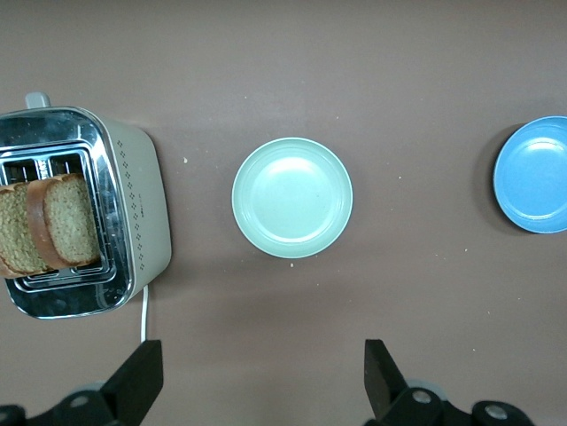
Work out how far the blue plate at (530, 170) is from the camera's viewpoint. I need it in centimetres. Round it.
59
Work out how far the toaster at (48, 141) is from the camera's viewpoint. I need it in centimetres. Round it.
39
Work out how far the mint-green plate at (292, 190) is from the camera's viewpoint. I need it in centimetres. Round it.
58
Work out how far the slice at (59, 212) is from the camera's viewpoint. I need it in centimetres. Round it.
37
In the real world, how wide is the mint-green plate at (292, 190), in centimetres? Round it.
20
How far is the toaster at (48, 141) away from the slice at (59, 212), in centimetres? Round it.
9
